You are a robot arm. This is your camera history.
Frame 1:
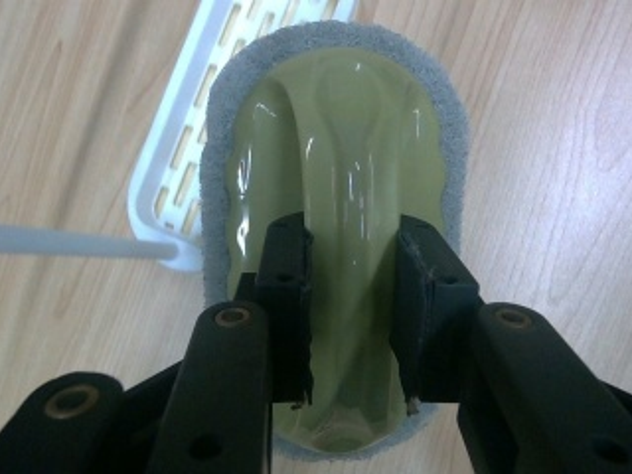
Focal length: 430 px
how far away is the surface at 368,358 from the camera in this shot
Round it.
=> approx. 4 in
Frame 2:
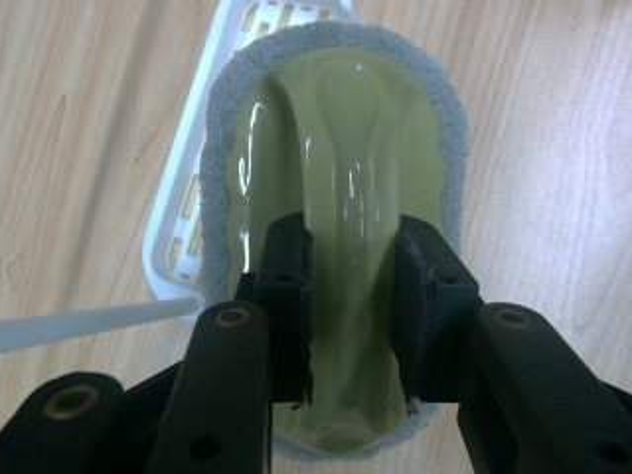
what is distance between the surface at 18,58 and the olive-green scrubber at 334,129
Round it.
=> approx. 10 in
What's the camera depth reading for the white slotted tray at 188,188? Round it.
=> approx. 8 in
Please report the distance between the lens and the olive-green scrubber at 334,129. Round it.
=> approx. 4 in
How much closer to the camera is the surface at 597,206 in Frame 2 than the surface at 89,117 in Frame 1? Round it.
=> 2 in
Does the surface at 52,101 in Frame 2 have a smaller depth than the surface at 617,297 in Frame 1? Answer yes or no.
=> no
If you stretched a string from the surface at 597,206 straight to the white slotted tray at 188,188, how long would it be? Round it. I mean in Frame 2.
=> approx. 7 in
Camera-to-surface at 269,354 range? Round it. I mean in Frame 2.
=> approx. 3 in
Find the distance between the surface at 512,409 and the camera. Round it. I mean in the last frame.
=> approx. 2 in
